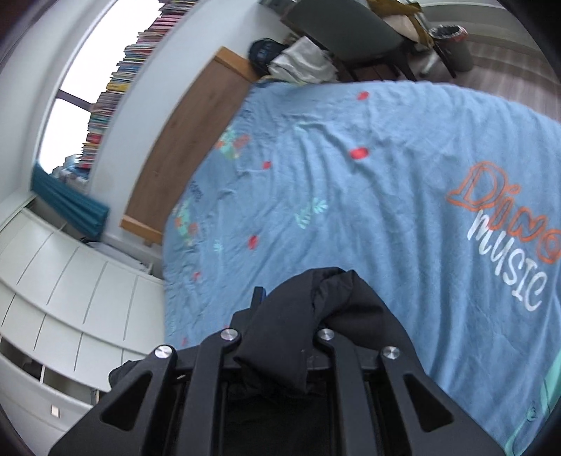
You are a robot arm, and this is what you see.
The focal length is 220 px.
Q: Which is nearest the camera out of the spot at (396, 216) and the spot at (152, 202)? Reply in plain English.
A: The spot at (396, 216).
Q: If you stretched a string from the spot at (396, 216) straight to the spot at (149, 121), how long would it be? In centimetres, please. Reply in plain English.
A: Around 169.6 cm, point to point.
Q: Compute the depth of the spot at (149, 121) in camera coordinates. In centimetres, please. Reply in plain English.
A: That's 124.0 cm.
Q: How much distance separates the camera from the spot at (264, 107)? In centimetres, please. Reply in plain English.
A: Close to 104.1 cm.
